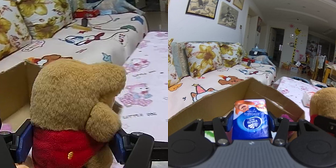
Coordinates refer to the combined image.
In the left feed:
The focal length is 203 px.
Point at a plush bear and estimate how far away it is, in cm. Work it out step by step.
Pixel: (78, 107)
Edges: (30, 115), (120, 125)
Size in the image = √((120 - 30)² + (125 - 115)²) = 91 px
Actual size ≈ 5.3 cm
Distance = focal length × actual size / size in the image = 203 × 5.3 / 91 = 11.8 cm
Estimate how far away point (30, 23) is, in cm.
141.5
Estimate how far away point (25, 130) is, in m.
0.112
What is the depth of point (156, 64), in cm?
59.7
